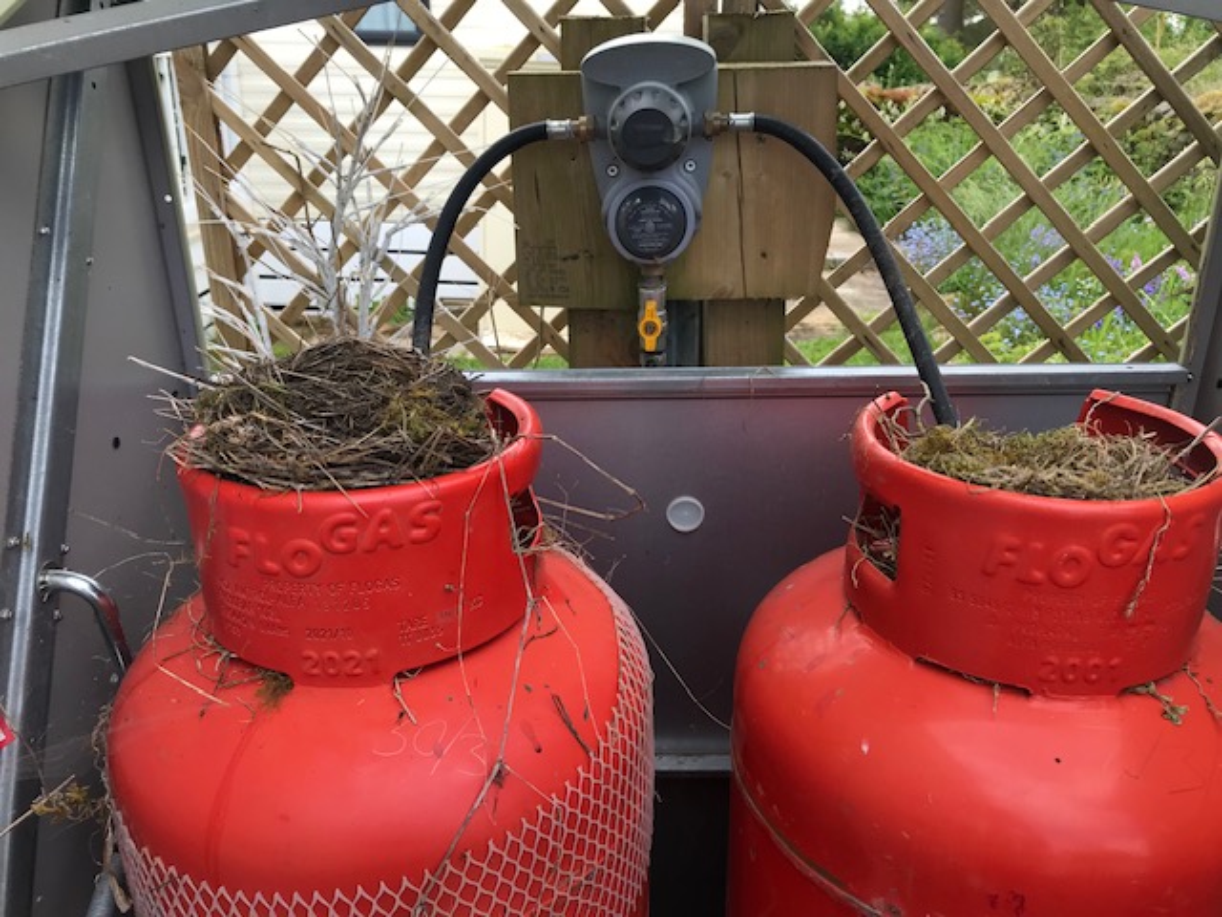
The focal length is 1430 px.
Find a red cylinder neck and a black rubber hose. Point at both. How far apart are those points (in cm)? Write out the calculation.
Red cylinder neck: at (371, 564), depth: about 93.4 cm
Black rubber hose: at (877, 253), depth: about 123.0 cm
Difference across the image: about 45.6 cm
Depth difference = 123.0 - 93.4 = 29.6 cm
Straight-line distance = sqrt(difference across the image^2 + depth difference^2) = sqrt(45.6^2 + 29.6^2) = 54.4 cm
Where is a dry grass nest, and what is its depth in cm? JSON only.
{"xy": [337, 419], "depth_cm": 97.7}
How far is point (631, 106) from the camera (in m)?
1.283
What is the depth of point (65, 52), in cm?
96.1
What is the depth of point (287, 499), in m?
0.922
